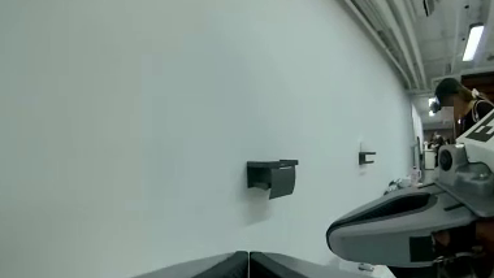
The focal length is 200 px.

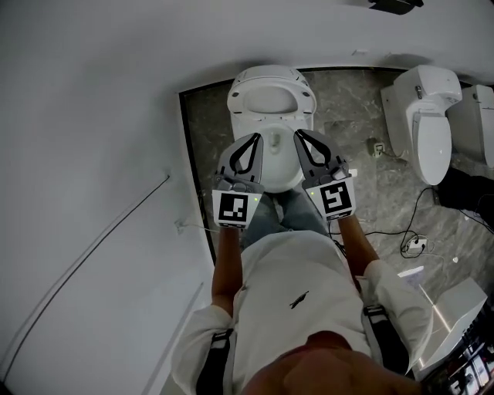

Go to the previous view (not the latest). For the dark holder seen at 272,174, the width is 0.176 m.
